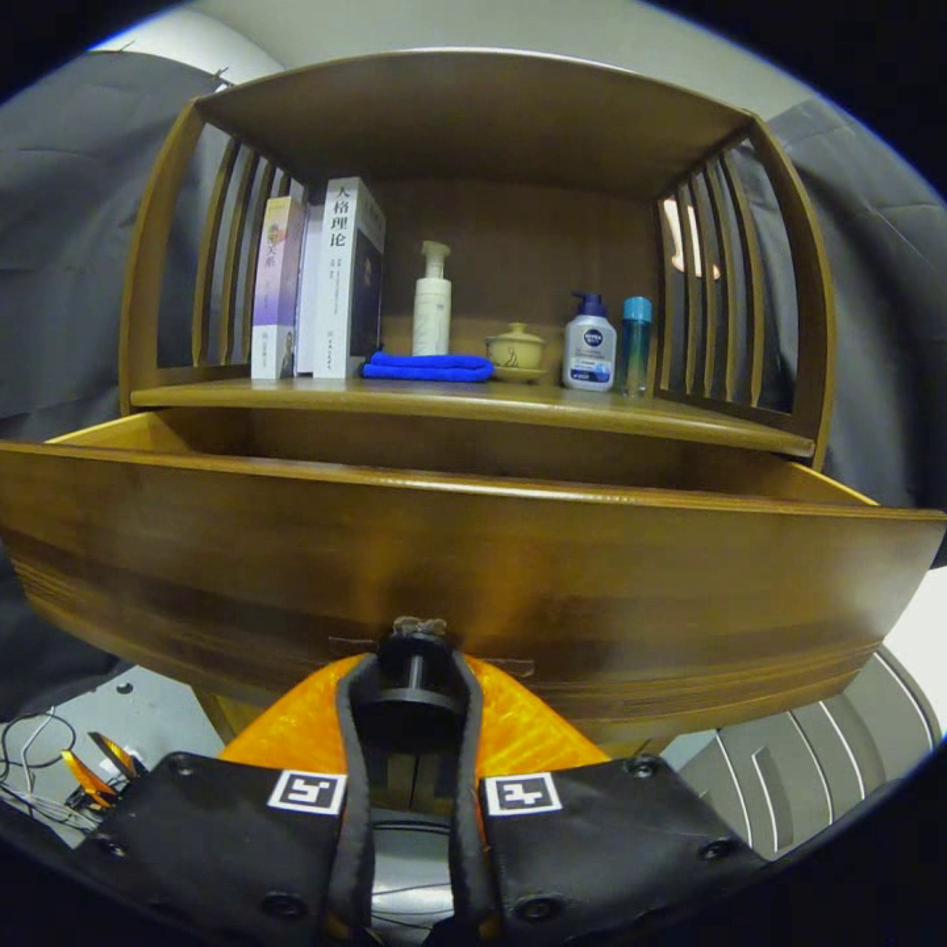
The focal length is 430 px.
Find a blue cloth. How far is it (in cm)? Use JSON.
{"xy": [387, 366], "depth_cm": 41.6}
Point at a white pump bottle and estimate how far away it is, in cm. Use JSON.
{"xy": [433, 291], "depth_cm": 44.5}
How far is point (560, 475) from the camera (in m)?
0.364
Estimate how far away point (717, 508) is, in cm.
12.1
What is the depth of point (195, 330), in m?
0.353
